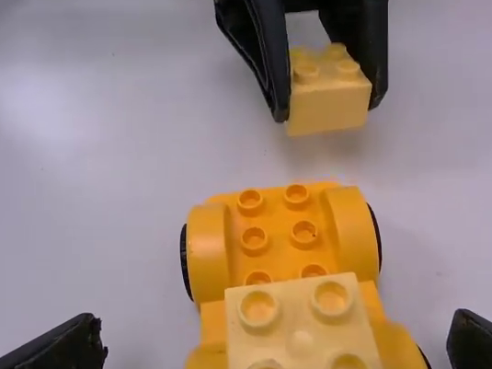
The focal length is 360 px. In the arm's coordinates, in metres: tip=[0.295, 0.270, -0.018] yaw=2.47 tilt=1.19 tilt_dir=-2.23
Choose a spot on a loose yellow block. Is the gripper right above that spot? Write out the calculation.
Loose yellow block: pixel (327, 109)
Going straight down, the gripper lands at: (275, 332)
Error right in the image ≈ 0.021 m
Error up in the image ≈ 0.079 m
Image right, in the arm's axes = (cos(yaw), sin(yaw)) = (cos(2.47), sin(2.47)) = (-0.783, 0.622)
Image up, in the arm's axes = (-sin(yaw), cos(yaw)) = (-0.622, -0.783)
Move = error right × image right + error up × image up = 0.021 × (-0.783, 0.622) + 0.079 × (-0.622, -0.783) = (-0.066, -0.049) m
Target = tip + move = (0.295, 0.270) + (-0.066, -0.049) = (0.229, 0.221) m
Distance to move = √((-0.066)² + (-0.049)²) = 0.082 m
Lined up (within 0.02 m)? 0.082 ≥ 0.02, so no
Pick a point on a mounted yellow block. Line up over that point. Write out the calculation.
Mounted yellow block: pixel (298, 340)
Going straight down, the gripper lands at: (275, 332)
Error right in the image ≈ 0.006 m
Error up in the image ≈ -0.009 m
Image right, in the arm's axes = (cos(yaw), sin(yaw)) = (cos(2.47), sin(2.47)) = (-0.783, 0.622)
Image up, in the arm's axes = (-sin(yaw), cos(yaw)) = (-0.622, -0.783)
Move = error right × image right + error up × image up = 0.006 × (-0.783, 0.622) + (-0.009) × (-0.622, -0.783) = (0.001, 0.011) m
Target = tip + move = (0.295, 0.270) + (0.001, 0.011) = (0.296, 0.281) m
Distance to move = √(0.001² + 0.011²) = 0.011 m
Already lined up (within 0.02 m)? 0.011 < 0.02, so yes
